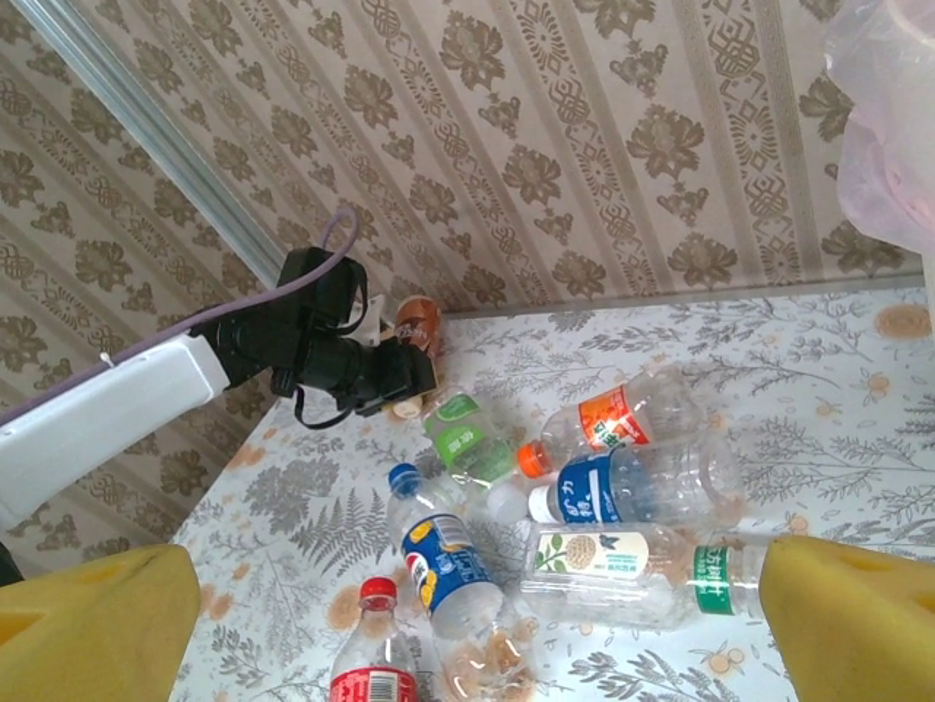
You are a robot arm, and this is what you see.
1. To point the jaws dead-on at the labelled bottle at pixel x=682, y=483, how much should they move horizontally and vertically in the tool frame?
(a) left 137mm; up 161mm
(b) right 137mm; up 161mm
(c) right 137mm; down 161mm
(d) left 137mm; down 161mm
(c)
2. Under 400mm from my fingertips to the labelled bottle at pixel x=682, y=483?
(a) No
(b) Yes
(b)
